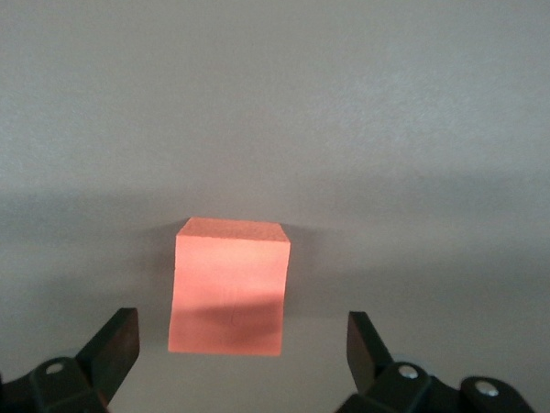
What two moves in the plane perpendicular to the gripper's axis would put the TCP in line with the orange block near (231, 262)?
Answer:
Left: 7 mm, up: 28 mm.
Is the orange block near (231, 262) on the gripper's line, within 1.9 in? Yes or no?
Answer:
Yes.
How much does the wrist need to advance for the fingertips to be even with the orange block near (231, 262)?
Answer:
16 mm.
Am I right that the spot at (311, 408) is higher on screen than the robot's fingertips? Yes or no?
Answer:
No.
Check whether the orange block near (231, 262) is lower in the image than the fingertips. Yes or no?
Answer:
No.
